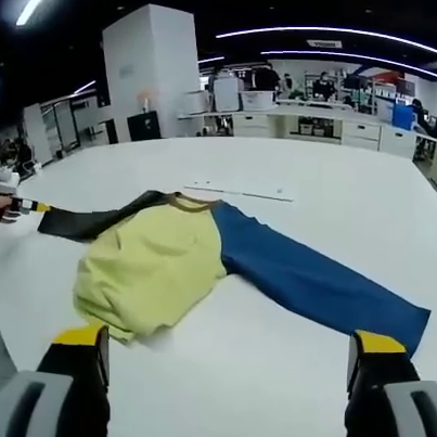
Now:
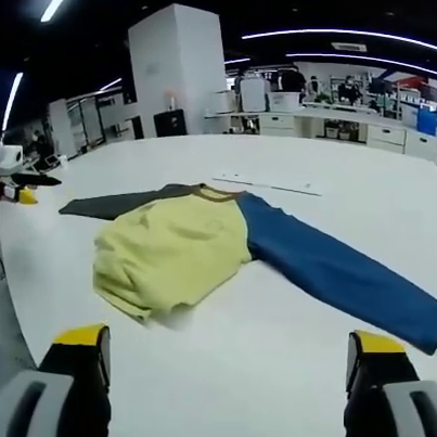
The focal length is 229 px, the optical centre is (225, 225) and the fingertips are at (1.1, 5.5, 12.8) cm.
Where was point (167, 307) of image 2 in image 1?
[148, 330]
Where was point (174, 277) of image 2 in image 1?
[151, 297]
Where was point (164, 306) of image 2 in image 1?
[145, 329]
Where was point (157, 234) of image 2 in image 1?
[133, 252]
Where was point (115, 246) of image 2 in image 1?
[92, 269]
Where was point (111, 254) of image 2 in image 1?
[88, 277]
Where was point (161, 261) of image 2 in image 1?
[137, 281]
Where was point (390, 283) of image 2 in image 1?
[366, 291]
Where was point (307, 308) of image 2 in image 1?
[284, 322]
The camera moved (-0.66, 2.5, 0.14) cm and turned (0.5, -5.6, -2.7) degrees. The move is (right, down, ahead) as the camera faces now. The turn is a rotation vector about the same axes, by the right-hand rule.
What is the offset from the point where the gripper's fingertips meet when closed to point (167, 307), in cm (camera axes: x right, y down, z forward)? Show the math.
Match in image 1: (148, 330)
Lens distortion: too large to triangulate
Depth by eye ≈ 23.9 cm
Right of the camera ≈ -6.4 cm
Down from the camera ≈ 9.2 cm
Offset = (right, down, depth) - fingertips = (-6.4, 9.2, 23.9) - (1.1, 5.5, 12.8) = (-7.5, 3.7, 11.1) cm
Between the fingers? no
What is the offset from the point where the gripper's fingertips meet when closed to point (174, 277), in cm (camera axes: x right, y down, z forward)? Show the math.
Match in image 1: (151, 297)
Lens distortion: too large to triangulate
Depth by eye ≈ 29.7 cm
Right of the camera ≈ -6.8 cm
Down from the camera ≈ 6.9 cm
Offset = (right, down, depth) - fingertips = (-6.8, 6.9, 29.7) - (1.1, 5.5, 12.8) = (-7.9, 1.4, 16.9) cm
Between the fingers? no
